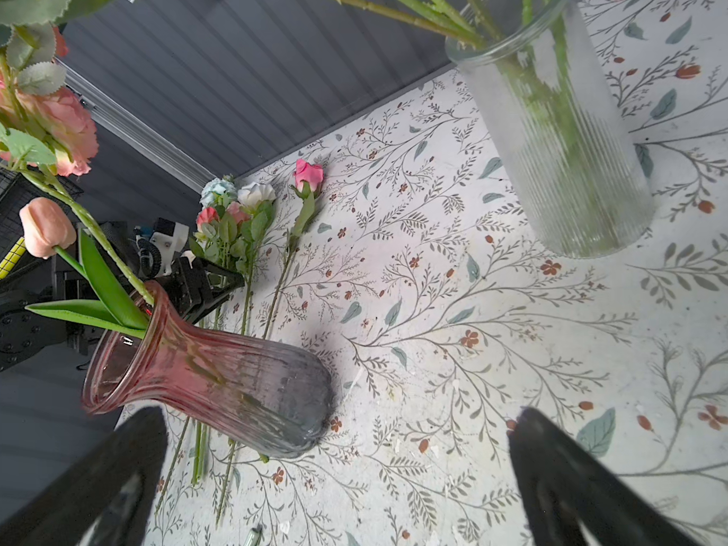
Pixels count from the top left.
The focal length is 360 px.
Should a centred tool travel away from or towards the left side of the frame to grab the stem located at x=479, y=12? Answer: away from
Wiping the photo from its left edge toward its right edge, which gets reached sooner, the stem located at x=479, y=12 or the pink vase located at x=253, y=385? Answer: the pink vase
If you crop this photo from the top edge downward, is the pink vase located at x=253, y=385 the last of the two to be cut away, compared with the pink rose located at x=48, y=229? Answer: yes
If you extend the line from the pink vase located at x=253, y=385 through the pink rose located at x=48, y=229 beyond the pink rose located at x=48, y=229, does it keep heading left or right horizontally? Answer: left
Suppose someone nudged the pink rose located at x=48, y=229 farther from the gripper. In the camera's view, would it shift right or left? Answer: left
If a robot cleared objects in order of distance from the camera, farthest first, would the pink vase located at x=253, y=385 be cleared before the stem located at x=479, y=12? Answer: yes
